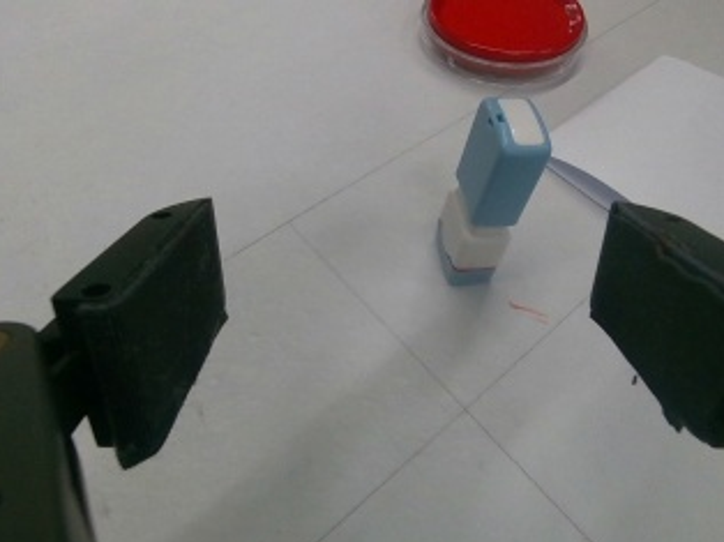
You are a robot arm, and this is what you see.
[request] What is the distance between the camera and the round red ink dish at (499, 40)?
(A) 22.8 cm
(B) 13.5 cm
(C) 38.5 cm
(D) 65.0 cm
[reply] A
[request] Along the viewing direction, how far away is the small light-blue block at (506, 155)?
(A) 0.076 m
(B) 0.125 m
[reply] B
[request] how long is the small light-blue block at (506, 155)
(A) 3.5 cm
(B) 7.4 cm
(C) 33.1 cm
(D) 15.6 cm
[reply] A
